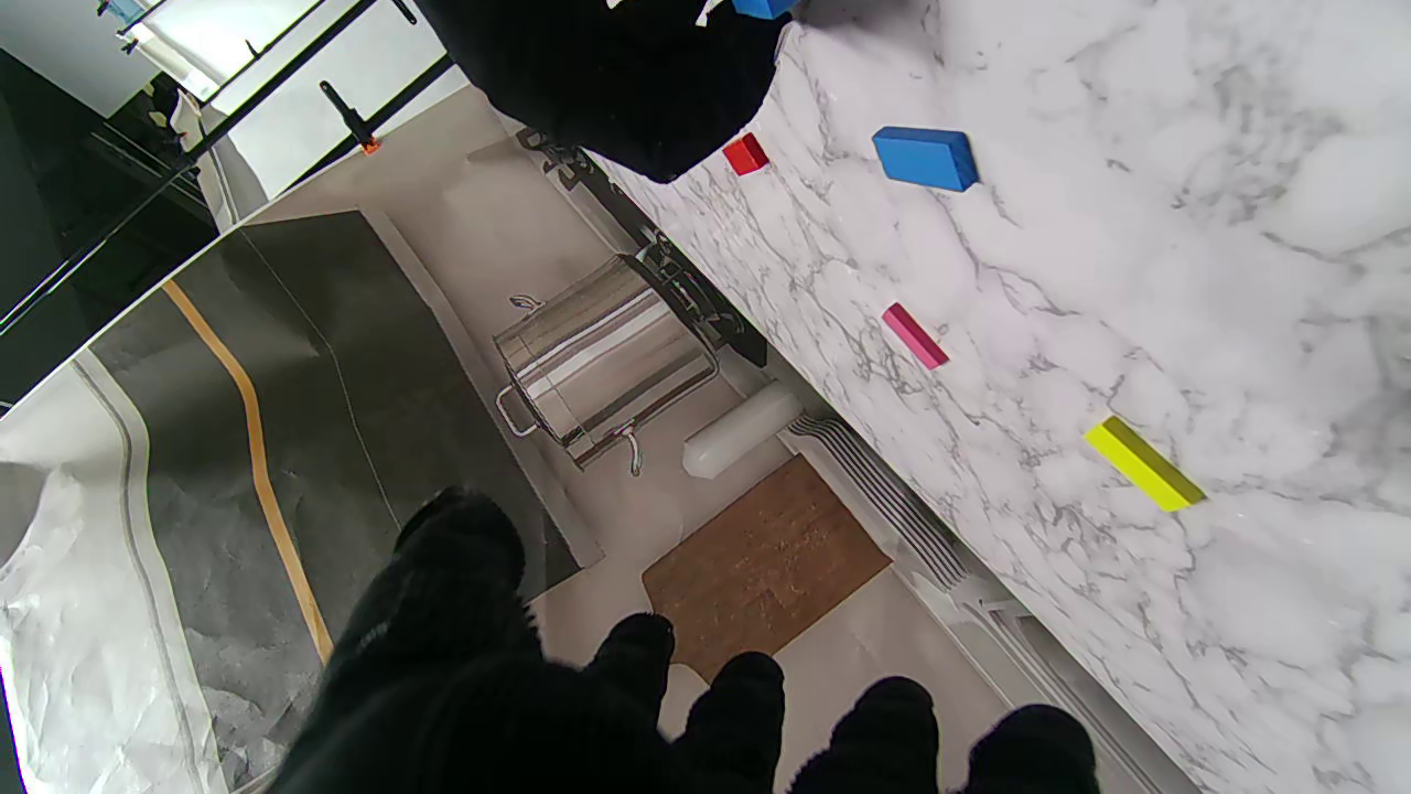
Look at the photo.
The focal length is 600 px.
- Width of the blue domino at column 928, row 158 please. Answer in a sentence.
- The blue domino at column 928, row 158 measures 2.0 cm across.
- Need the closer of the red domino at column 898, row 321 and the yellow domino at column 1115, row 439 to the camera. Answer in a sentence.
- Checking the red domino at column 898, row 321 against the yellow domino at column 1115, row 439, the one with less depth is the yellow domino.
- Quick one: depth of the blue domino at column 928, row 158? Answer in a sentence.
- The blue domino at column 928, row 158 sits 21.6 cm from the camera.
